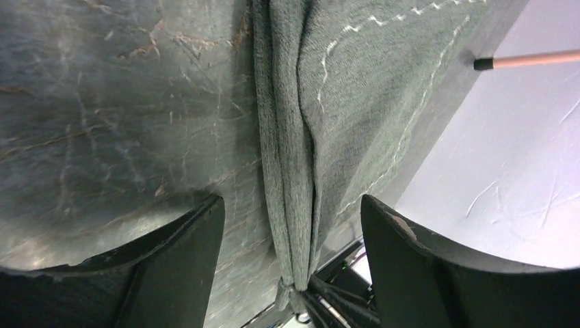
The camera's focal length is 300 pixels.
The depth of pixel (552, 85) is 21.2 inches.
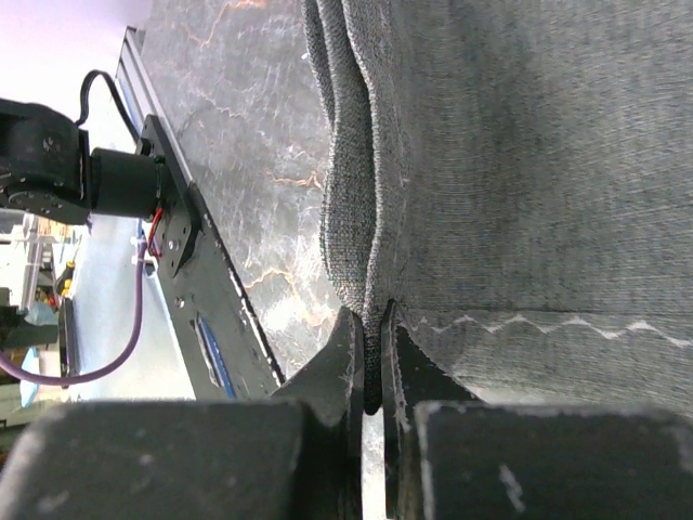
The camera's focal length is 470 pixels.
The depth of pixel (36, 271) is 52.3 inches.
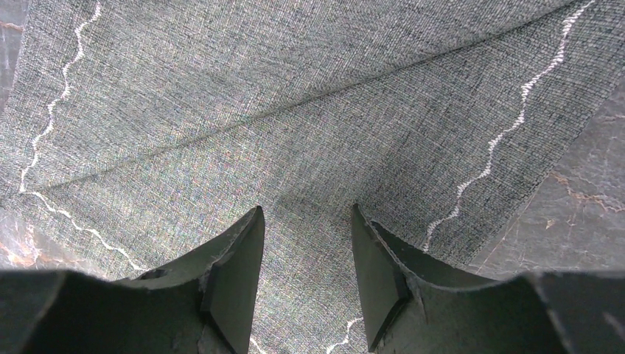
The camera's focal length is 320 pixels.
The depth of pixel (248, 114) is 6.2 inches.
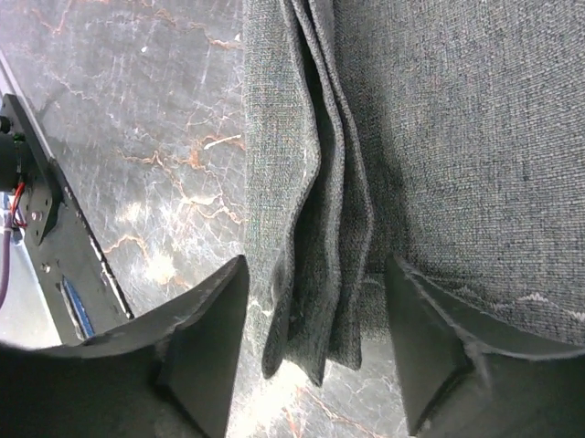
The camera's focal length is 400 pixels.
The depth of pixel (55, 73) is 16.2 inches.
